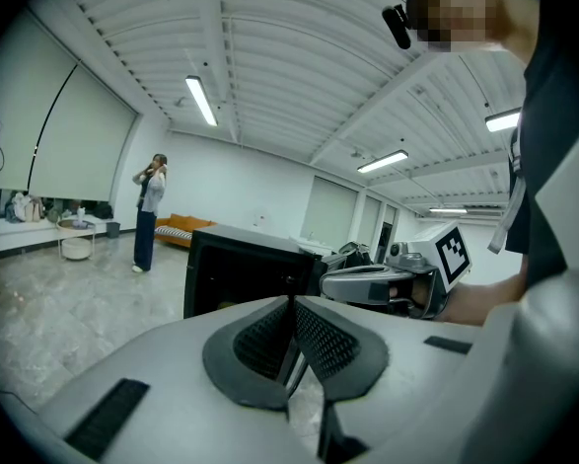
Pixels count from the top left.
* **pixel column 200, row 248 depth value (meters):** 0.4
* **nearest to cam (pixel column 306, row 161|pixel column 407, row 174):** pixel column 407, row 174
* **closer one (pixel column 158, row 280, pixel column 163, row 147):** pixel column 158, row 280
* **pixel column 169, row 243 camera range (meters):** 2.8
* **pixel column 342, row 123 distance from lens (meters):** 2.1
